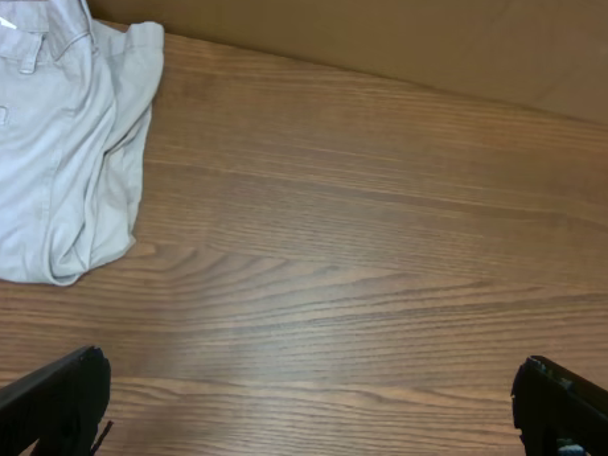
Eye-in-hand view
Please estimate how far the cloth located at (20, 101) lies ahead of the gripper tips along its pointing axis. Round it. Around 33 cm.
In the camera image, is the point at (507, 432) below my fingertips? Yes.
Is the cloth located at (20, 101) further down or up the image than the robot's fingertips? Up.
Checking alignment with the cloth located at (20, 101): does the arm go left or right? Left.
